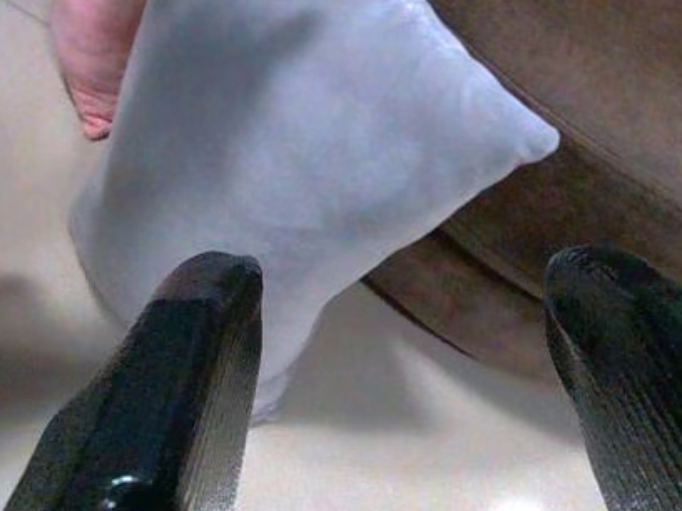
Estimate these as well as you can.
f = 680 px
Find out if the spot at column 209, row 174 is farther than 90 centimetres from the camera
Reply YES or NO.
NO
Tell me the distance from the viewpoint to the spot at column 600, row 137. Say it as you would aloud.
thirty-eight centimetres
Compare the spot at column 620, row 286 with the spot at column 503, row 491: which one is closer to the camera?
the spot at column 620, row 286
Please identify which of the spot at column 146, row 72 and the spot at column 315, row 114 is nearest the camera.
the spot at column 315, row 114
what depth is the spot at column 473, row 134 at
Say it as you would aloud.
thirty-two centimetres
